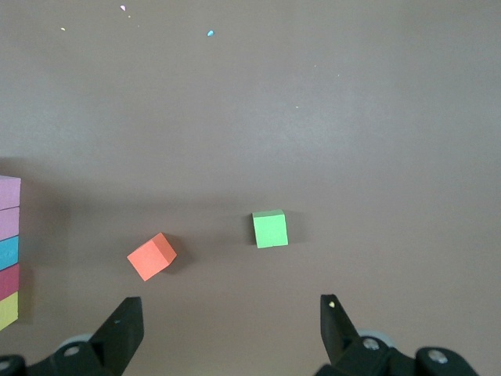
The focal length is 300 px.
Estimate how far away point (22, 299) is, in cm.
64.9
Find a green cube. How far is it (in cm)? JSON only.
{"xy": [270, 227], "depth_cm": 56.6}
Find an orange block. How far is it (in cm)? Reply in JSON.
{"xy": [155, 254], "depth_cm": 58.1}
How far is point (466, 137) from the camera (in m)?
0.602
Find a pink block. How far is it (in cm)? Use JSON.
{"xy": [9, 215], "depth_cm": 60.0}
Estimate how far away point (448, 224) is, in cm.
62.2
